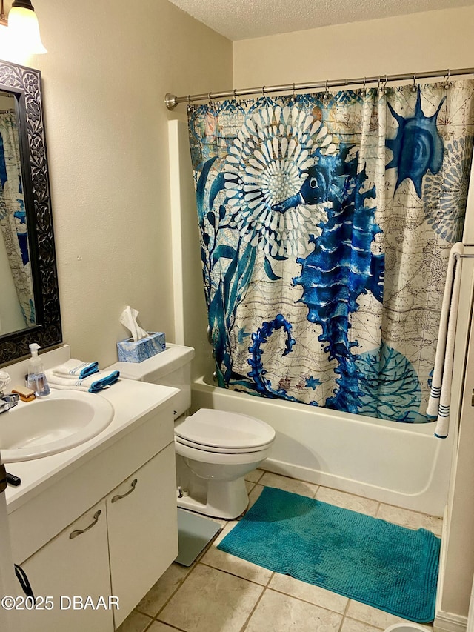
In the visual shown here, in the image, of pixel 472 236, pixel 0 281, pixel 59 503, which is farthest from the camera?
pixel 472 236

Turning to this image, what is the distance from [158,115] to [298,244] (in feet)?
3.05

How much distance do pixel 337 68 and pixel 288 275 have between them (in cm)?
124

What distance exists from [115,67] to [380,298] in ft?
5.07

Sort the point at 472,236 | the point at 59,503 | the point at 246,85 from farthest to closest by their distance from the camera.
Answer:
the point at 246,85 > the point at 472,236 > the point at 59,503

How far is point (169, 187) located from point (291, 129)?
0.68 m

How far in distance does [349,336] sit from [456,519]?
99 cm

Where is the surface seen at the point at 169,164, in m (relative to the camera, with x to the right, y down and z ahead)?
(-0.35, -0.78, 2.44)

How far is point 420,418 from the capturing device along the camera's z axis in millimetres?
2377

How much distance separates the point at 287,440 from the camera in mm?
2520

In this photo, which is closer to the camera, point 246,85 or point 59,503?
point 59,503

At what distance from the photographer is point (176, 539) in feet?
5.93

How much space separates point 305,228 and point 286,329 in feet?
1.74

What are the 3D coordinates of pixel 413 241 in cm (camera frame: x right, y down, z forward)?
(80, -34, 214)

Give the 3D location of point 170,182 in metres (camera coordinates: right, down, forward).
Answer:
(-0.34, -0.69, 2.46)

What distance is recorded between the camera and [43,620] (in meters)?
1.22

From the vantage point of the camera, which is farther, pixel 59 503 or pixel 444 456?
pixel 444 456

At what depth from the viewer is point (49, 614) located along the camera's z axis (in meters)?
1.24

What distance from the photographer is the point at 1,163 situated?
1.60m

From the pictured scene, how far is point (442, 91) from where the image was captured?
1.98 meters

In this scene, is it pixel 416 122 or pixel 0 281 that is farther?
pixel 416 122

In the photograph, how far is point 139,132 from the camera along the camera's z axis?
221 centimetres

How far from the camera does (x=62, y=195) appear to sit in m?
1.83
